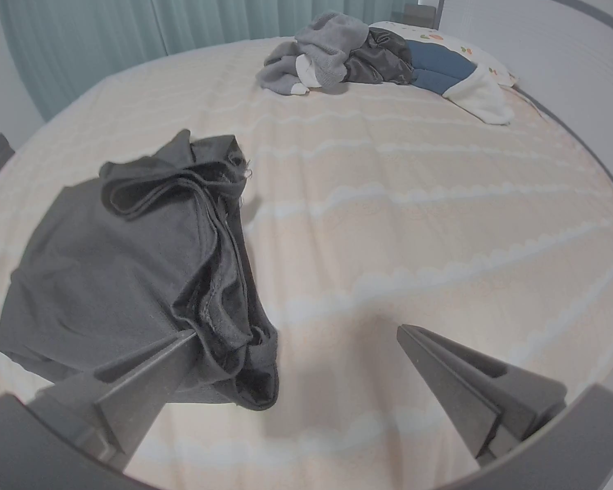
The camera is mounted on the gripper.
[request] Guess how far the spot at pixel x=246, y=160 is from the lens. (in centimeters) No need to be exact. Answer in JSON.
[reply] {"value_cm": 20}
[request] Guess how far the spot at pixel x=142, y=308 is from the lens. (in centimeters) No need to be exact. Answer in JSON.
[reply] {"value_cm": 11}
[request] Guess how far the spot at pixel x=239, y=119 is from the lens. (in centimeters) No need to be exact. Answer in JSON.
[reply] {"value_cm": 25}
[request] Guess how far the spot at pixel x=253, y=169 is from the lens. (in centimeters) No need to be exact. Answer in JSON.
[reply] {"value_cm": 19}
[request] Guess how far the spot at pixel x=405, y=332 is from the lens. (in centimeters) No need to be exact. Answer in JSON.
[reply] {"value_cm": 9}
